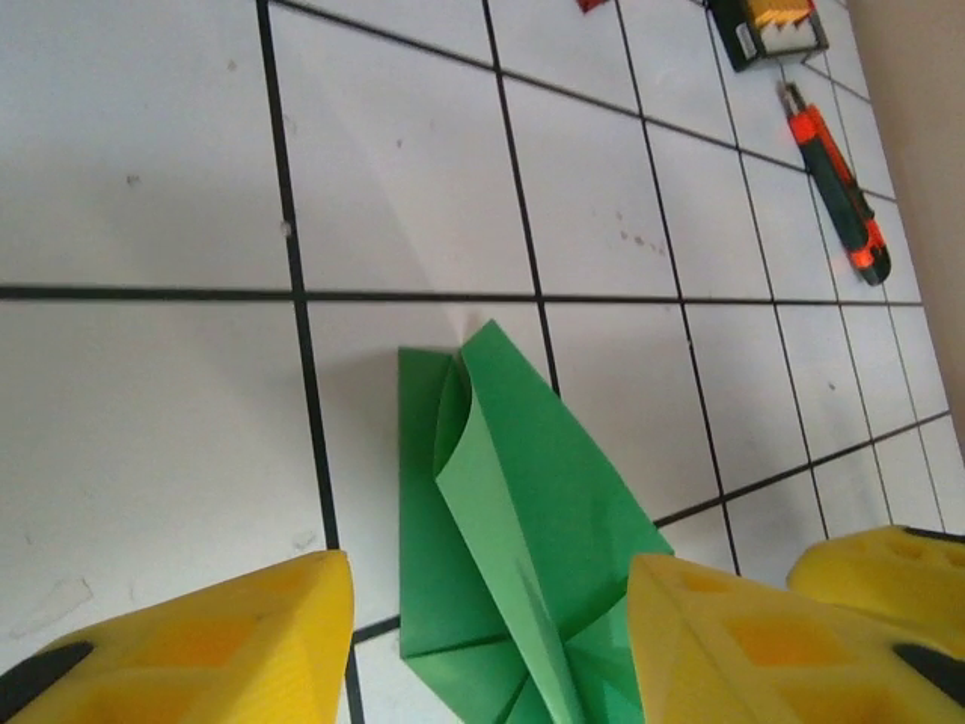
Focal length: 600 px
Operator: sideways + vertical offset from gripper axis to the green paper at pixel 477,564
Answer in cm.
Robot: To center the green paper at pixel 477,564 on the tool axis, the gripper moves 0.3 centimeters left and 7.5 centimeters down.
